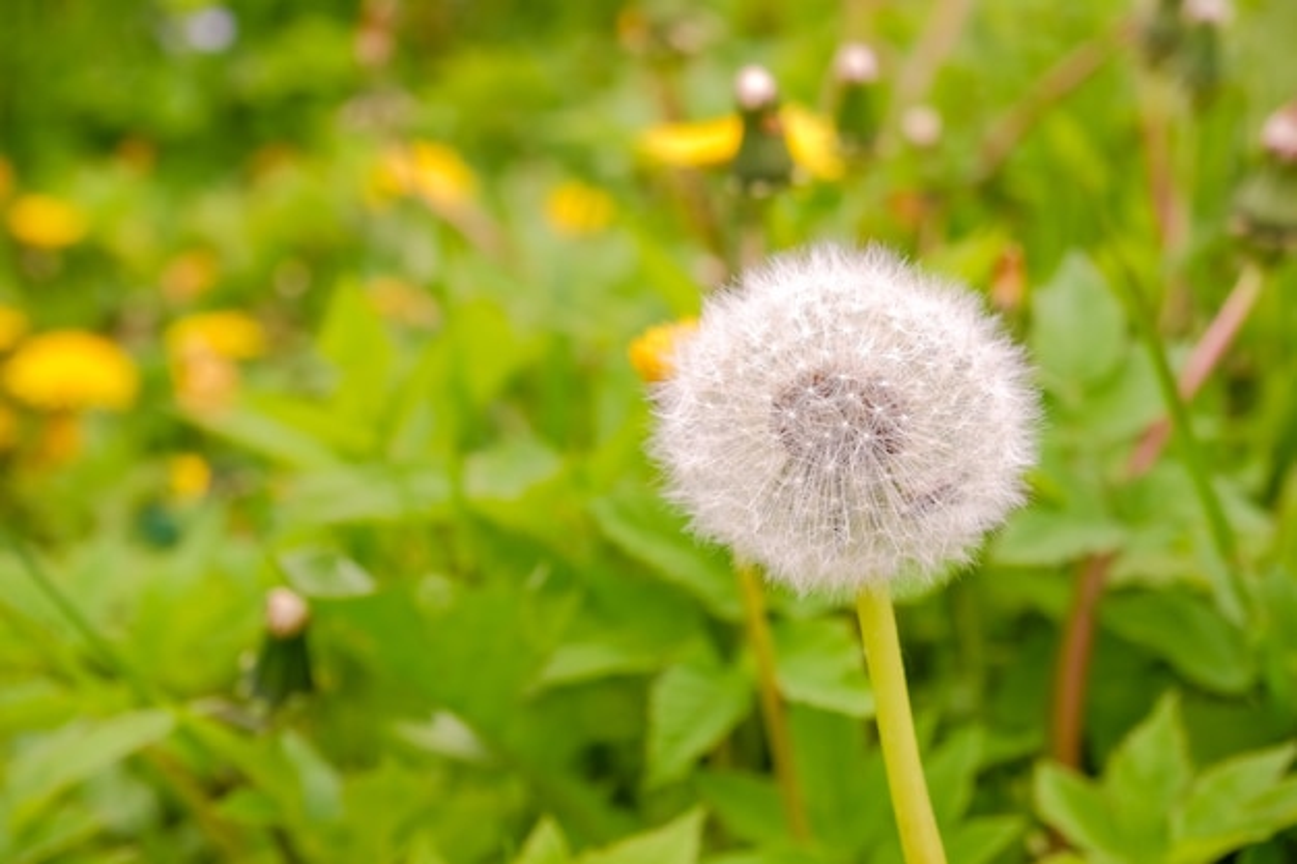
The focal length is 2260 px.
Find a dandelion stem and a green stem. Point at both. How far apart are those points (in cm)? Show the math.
Dandelion stem: pixel (1103, 560), depth ≈ 34.9 cm
Green stem: pixel (1192, 456), depth ≈ 33.2 cm
Offset across the image ≈ 1.9 cm
Depth offset = 34.9 − 33.2 = 1.7 cm
Distance = √(offset across the image² + depth offset²) = √(1.9² + 1.7²) = 2.5 cm
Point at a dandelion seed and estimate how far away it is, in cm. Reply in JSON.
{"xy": [844, 421], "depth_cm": 26.0}
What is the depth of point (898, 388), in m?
0.26
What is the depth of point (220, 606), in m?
0.38
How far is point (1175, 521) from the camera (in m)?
0.35
